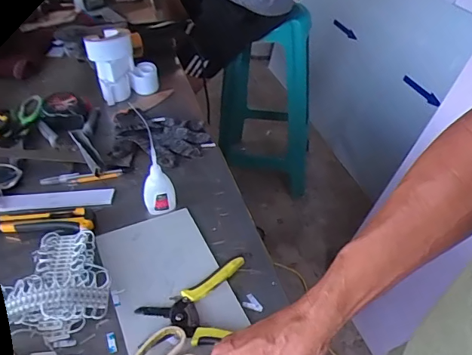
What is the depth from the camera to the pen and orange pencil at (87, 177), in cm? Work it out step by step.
Edge pixels: (39, 182), (122, 174)
True span across the line of sight ≈ 13.6 cm
Span in pixels = sqrt((122 - 39)^2 + (182 - 174)^2) = 83 px
Focal length ≈ 430 px
Distance from the camera = focal length * true span / span in pixels = 430 * 13.6 / 83 = 70.5 cm
